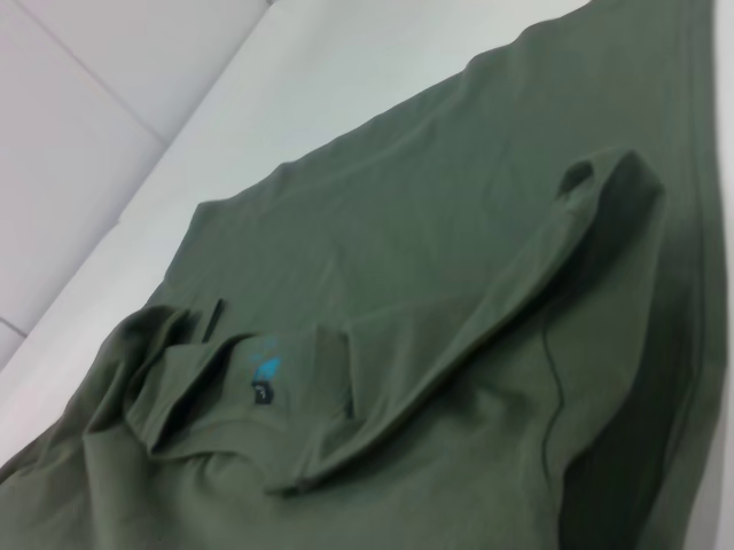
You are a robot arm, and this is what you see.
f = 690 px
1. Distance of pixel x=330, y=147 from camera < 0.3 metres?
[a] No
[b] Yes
a
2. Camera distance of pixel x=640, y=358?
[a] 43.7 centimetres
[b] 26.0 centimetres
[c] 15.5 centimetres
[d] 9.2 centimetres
b
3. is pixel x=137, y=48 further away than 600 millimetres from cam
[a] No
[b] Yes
b
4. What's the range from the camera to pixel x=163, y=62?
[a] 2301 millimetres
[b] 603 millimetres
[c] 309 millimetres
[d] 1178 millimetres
d
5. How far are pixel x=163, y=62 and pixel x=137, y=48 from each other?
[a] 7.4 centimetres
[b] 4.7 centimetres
b
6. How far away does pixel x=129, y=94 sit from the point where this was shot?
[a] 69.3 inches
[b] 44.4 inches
b
